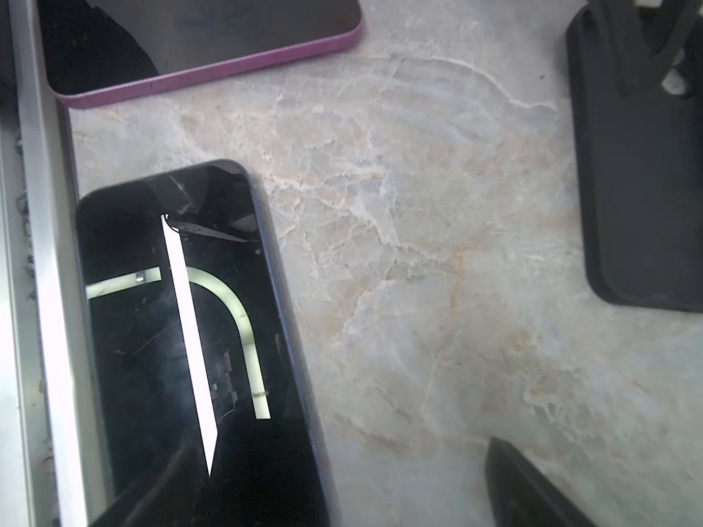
<question>What depth would a depth sensor at the camera report for the black phone at column 197, row 355? Answer in a sentence.</question>
<answer>Looking through the camera, the black phone at column 197, row 355 is about 13.5 cm away.</answer>
<question>Estimate depth: pixel column 314, row 275. Answer in a sentence.</question>
<answer>From the viewpoint of this photo, pixel column 314, row 275 is 14.7 cm away.</answer>
<question>Where along the depth axis is pixel column 157, row 422, counting from the camera? Answer in a sentence.</question>
<answer>Seen from the camera, pixel column 157, row 422 lies at a depth of 12.8 cm.</answer>
<question>From where the camera is, is pixel column 606, row 267 the more distant one compared to pixel column 91, row 392? Yes or no?</question>
<answer>yes</answer>
<question>What's the camera's distance to pixel column 628, row 453? Answer in a sentence.</question>
<answer>The depth of pixel column 628, row 453 is 14.4 cm.</answer>
